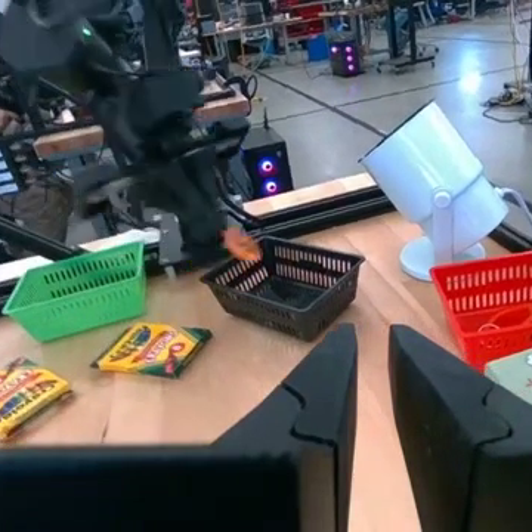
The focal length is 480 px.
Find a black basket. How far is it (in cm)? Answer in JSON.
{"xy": [290, 290], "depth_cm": 58.6}
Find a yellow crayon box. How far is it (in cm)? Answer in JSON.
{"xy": [24, 389], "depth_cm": 47.6}
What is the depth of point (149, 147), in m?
0.41
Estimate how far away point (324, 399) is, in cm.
6.9
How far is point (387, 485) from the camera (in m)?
0.34
